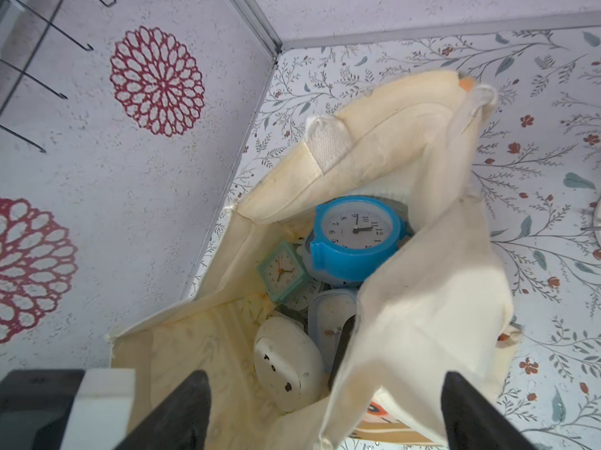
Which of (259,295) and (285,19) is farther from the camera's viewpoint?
(285,19)

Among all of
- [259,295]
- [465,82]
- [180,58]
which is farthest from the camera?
[180,58]

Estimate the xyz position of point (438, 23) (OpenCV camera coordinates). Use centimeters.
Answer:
(24.4, -33.2, 48.4)

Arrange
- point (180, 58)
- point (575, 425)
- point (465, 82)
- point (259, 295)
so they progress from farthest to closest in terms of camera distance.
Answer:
point (180, 58), point (259, 295), point (575, 425), point (465, 82)

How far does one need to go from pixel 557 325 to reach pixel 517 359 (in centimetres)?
5.6

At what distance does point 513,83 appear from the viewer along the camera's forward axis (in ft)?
1.260

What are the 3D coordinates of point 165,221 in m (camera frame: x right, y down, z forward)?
(-0.273, -0.006, 0.612)

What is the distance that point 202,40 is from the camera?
1.931ft

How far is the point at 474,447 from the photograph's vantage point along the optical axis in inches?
2.81

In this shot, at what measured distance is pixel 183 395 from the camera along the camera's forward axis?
0.083 metres

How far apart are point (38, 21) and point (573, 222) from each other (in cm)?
70.6

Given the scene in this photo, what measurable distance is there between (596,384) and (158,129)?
71.7cm

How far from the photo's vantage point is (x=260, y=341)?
359 millimetres

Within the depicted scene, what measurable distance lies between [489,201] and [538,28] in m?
0.258

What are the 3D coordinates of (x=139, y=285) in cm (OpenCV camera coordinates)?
(-31.7, 11.4, 60.0)

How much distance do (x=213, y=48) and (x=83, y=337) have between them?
0.573m

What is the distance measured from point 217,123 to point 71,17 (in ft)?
0.881

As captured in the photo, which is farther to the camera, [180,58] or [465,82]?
[180,58]

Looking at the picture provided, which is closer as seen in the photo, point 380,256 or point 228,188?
point 380,256

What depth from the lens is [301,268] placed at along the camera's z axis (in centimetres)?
39.7

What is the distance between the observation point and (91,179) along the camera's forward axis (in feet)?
1.640

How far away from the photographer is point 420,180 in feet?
0.923

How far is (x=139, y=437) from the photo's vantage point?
7.0 centimetres
